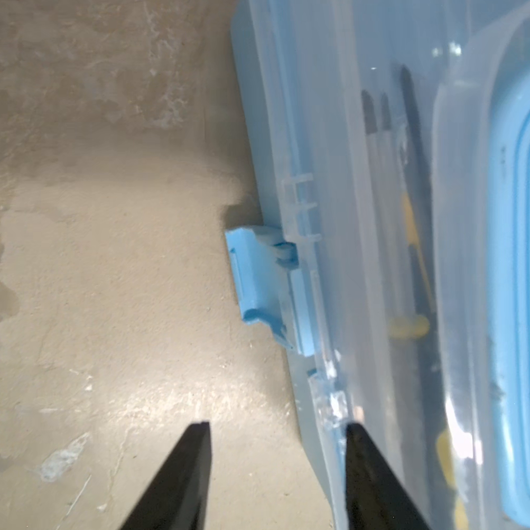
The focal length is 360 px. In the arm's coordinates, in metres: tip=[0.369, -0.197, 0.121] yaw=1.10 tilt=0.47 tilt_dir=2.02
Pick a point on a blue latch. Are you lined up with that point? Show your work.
Blue latch: pixel (259, 276)
Where the gripper would land: (215, 322)
Gap right in the picture ≈ 0.020 m
Gap up in the picture ≈ 0.026 m
Picture right, in the arm's axes = (cos(yaw), sin(yaw)) = (cos(1.10), sin(1.10)) = (0.454, 0.891)
Picture up, in the arm's axes = (-sin(yaw), cos(yaw)) = (-0.891, 0.454)
Move = gap right × picture right + gap up × picture up = 0.020 × (0.454, 0.891) + 0.026 × (-0.891, 0.454) = (-0.014, 0.030) m
Goal = tip + move = (0.369, -0.197) + (-0.014, 0.030) = (0.355, -0.167) m
Length of the move = √((-0.014)² + 0.030²) = 0.033 m
Lined up (within 0.02 m)? 0.033 ≥ 0.02, so no
